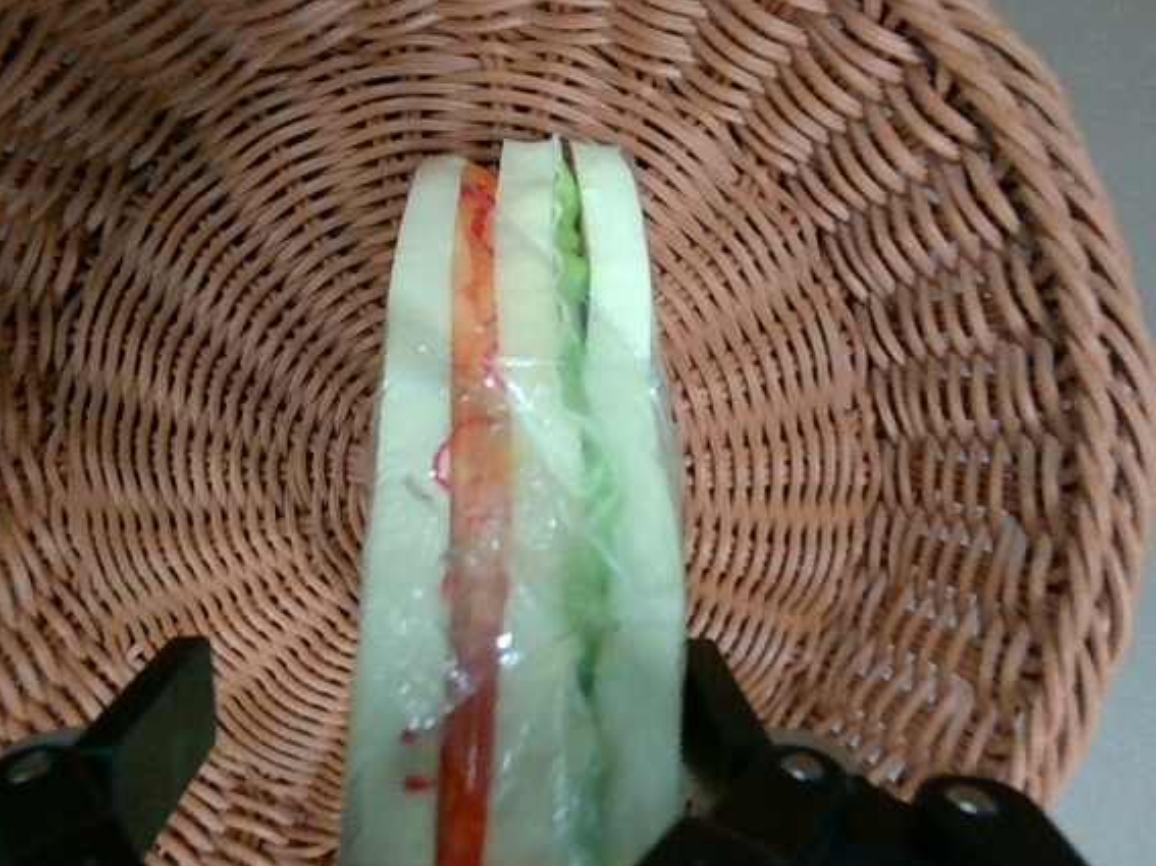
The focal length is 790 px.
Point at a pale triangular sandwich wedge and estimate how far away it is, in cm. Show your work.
Location: (514, 573)
Opposite edges: (372, 506), (679, 506)
Apparent span = 679 - 372 = 307 px
Real span ~ 5.1 cm
Distance = focal length * real span / apparent span = 790 * 5.1 / 307 = 13.1 cm
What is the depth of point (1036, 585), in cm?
17.0
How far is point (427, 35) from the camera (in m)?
0.19
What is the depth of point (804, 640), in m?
0.21
